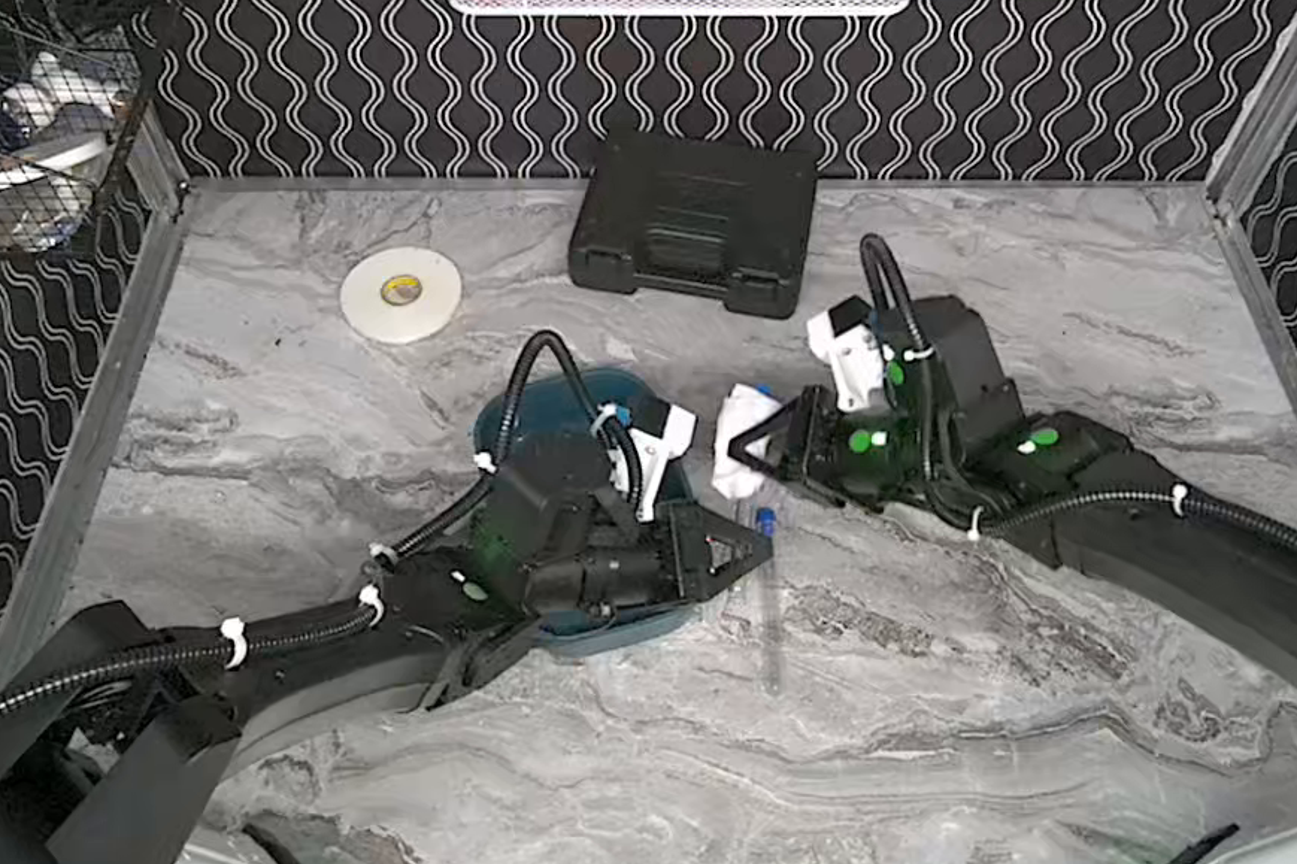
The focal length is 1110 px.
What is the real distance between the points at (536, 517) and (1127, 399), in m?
0.67
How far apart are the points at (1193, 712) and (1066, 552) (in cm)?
39.3
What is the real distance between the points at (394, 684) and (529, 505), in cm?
12.2
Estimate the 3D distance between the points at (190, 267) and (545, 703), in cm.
60.3
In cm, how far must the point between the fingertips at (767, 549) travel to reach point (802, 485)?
8.5
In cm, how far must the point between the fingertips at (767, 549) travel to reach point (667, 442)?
11.1
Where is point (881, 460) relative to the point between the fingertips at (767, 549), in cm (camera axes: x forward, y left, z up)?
-8.2, -6.4, 7.6
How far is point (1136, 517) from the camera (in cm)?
56.8
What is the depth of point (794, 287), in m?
1.07
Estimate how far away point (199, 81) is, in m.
1.17
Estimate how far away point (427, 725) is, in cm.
87.0
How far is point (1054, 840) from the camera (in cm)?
82.0
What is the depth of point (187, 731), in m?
0.45
